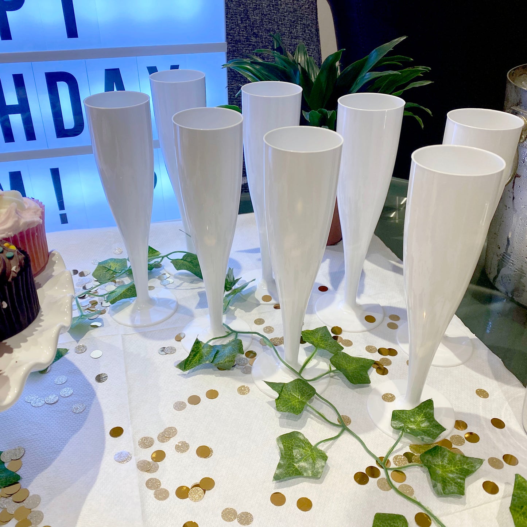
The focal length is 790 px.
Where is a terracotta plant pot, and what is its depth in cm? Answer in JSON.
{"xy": [335, 227], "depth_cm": 80.0}
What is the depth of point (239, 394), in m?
0.618
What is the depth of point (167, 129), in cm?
70.1
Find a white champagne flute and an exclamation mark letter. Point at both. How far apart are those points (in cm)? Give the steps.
White champagne flute: pixel (439, 262), depth ≈ 52.8 cm
Exclamation mark letter: pixel (58, 193), depth ≈ 96.2 cm
Offset in the image plane ≈ 37.8 cm
Depth offset = 96.2 − 52.8 = 43.4 cm
Distance = √(offset in the image plane² + depth offset²) = √(37.8² + 43.4²) = 57.6 cm
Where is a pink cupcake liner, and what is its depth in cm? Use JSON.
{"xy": [34, 243], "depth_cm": 59.6}
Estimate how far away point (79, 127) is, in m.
0.929
